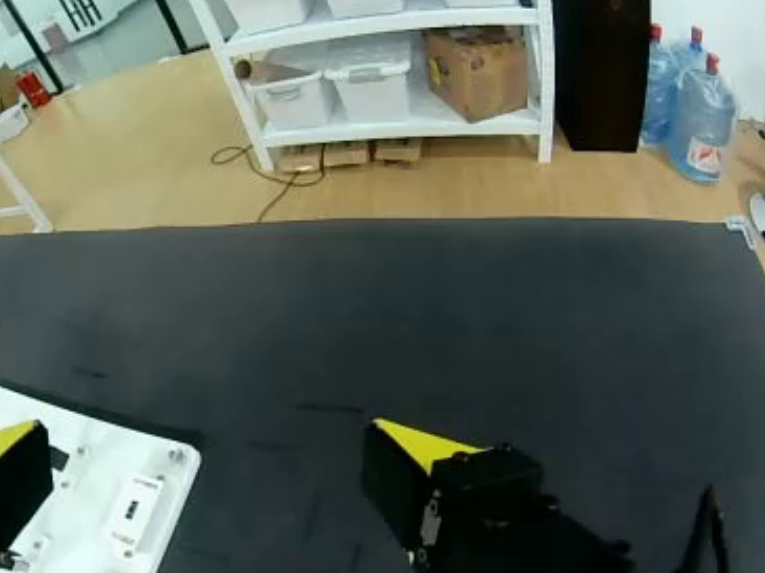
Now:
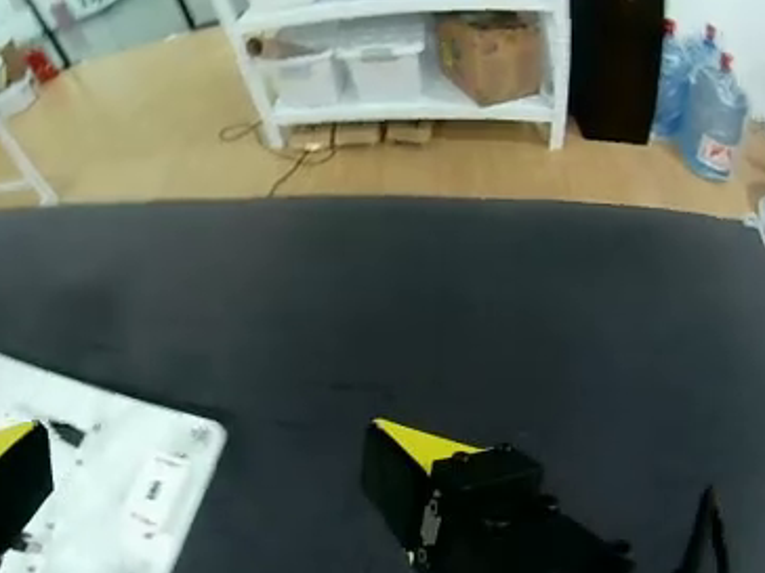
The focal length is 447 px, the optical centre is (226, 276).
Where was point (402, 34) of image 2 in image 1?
[390, 53]
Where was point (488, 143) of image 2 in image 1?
[477, 159]
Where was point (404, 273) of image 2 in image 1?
[379, 296]
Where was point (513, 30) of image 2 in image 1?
[500, 45]
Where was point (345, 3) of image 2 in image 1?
[333, 23]
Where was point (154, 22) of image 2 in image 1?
[146, 44]
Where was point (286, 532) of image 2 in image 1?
[262, 550]
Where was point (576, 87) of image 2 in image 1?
[563, 98]
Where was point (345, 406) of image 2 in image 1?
[319, 428]
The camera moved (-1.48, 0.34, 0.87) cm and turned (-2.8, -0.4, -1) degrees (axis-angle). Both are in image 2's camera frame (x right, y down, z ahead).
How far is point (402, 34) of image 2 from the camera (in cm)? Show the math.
Match in image 1: (390, 53)
Lens distortion: too large to triangulate
Depth ≈ 120.9 cm
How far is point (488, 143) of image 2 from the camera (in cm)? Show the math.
Match in image 1: (477, 159)
Lens distortion: too large to triangulate
Depth ≈ 127.7 cm
